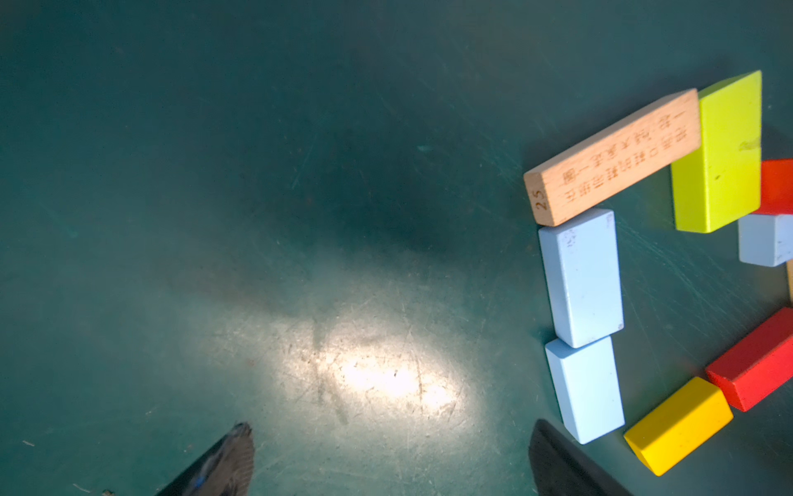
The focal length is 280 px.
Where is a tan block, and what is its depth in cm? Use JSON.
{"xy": [656, 135], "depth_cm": 12.0}
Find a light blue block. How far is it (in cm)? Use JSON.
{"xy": [579, 245], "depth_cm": 12.8}
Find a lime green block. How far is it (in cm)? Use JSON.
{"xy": [717, 174], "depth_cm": 12.8}
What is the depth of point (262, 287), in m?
0.13
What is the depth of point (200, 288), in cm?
12.3
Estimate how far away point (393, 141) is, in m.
0.12
